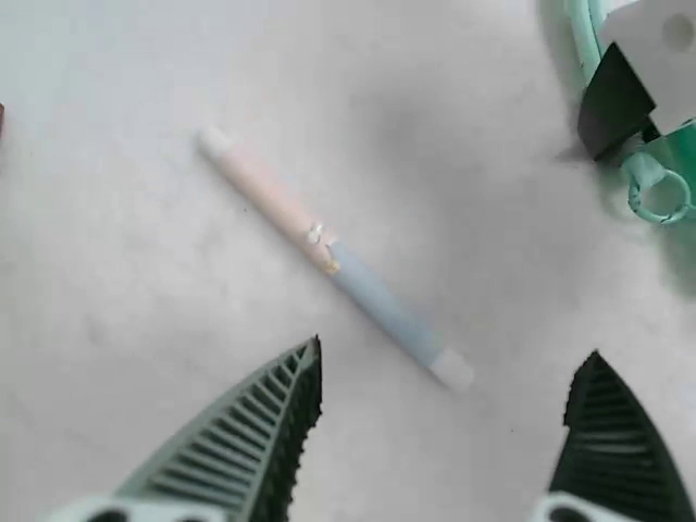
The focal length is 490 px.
How far from the camera would you say the pink-and-blue pen at pixel (332,256) is? (Unit: centimetres)
Answer: roughly 20 centimetres
how far is it the spot at pixel (375,252) to the pink-and-blue pen at pixel (332,256)
(Unit: centimetres)
Answer: roughly 2 centimetres
Between the spot at pixel (203,116) and the spot at pixel (582,484), which is further from where the shot was taken?
Answer: the spot at pixel (203,116)
What distance separates the spot at pixel (582,484) from the spot at pixel (58,213)? (Unit: centimetres)
Answer: roughly 21 centimetres
Would the spot at pixel (245,35) be more than 9.8 centimetres from the camera in this shot?
Answer: yes
Based on this photo, what's the distance between the spot at pixel (203,116) and the spot at pixel (666,274)? (Unit: centimetres)
Answer: roughly 20 centimetres
